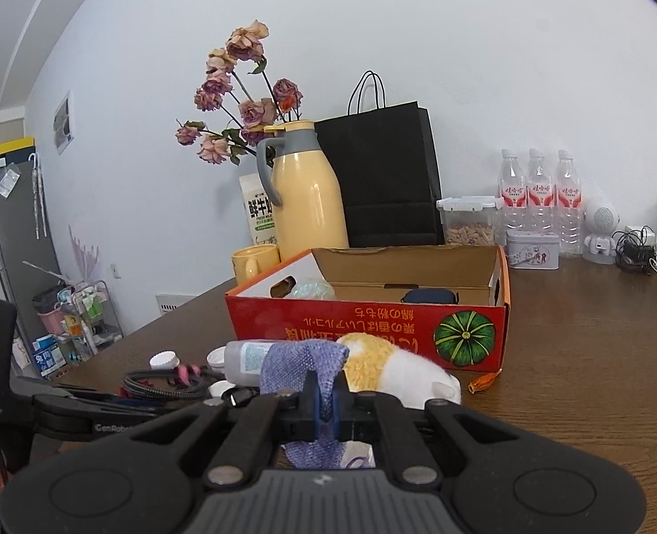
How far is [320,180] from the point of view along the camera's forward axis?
59.5 cm

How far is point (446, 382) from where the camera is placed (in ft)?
0.71

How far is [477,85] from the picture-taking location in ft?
1.94

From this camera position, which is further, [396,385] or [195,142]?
[195,142]

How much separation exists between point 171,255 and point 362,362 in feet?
3.94

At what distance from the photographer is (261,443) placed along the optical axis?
0.214 ft

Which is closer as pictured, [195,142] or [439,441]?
[439,441]

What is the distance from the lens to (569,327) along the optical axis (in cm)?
32.3

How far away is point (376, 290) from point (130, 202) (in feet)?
4.14

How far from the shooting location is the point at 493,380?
259 millimetres

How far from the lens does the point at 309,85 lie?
768 millimetres

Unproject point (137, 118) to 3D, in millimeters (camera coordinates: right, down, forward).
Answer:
(-787, -644, 1119)

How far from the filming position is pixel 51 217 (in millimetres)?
1909

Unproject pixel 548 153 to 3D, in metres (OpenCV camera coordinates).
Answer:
(0.465, -0.254, 0.561)

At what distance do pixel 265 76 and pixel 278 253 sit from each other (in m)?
0.53

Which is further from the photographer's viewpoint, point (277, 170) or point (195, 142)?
point (195, 142)

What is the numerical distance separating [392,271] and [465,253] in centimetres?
12.4
